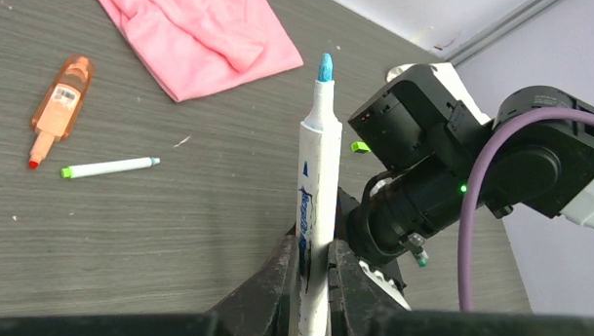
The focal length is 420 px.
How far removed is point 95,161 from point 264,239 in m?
0.175

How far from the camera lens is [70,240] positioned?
0.324m

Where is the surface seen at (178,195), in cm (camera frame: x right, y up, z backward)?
(-11.0, -2.6, -39.7)

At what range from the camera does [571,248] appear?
740 millimetres

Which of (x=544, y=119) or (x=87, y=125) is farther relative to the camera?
(x=87, y=125)

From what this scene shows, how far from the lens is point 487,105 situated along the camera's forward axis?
918 mm

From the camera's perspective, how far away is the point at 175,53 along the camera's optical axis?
45.1 centimetres

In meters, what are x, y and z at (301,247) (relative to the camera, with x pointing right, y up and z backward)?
(0.002, -0.025, -0.132)

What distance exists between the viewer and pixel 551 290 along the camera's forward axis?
29.69 inches

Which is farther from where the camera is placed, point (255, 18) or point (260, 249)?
point (255, 18)

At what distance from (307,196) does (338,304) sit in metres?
0.049

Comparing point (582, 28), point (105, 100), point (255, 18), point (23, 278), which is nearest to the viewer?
point (23, 278)

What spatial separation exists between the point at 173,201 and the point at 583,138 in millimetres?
325

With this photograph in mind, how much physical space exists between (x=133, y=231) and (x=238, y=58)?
9.17 inches

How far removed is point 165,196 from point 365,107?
199 millimetres

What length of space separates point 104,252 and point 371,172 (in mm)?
376

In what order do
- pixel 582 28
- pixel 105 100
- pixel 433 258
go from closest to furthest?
pixel 105 100
pixel 433 258
pixel 582 28

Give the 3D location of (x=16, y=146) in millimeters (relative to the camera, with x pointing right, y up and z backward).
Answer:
(-212, 16, -329)

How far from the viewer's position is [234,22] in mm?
519

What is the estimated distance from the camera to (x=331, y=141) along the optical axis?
0.123 m

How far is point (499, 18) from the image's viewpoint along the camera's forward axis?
894mm

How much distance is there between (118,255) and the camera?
1.118ft
